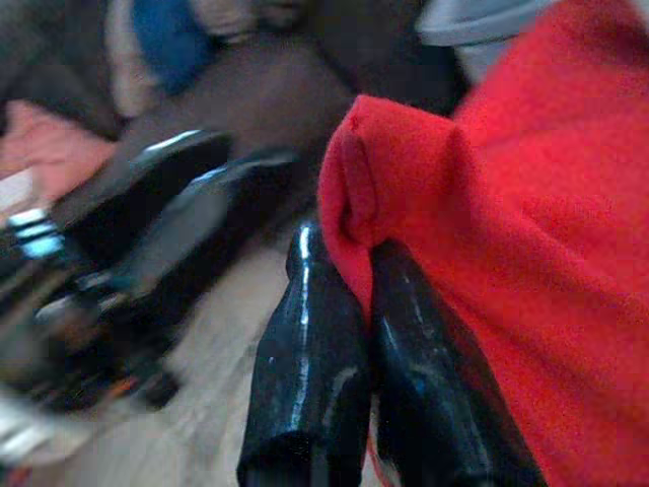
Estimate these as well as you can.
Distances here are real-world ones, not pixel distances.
The vector from the spot at pixel <250, 38> to the spot at pixel <433, 219> has a length of 33.7 inches.
From the lens, the spot at pixel <250, 38> is about 32.5 inches away.
The distance separating the spot at pixel <419, 230> and the spot at pixel <170, 439> is roughly 38.5 inches.
Compared with the spot at pixel <419, 230>, the spot at pixel <68, 293> is farther from the lens by 0.9 inches.
In the real scene, the spot at pixel <438, 323> and the spot at pixel <141, 30> are separated by 38.0 inches, point to point.
Measured from the camera, the spot at pixel <433, 219> is 3.4 inches away.
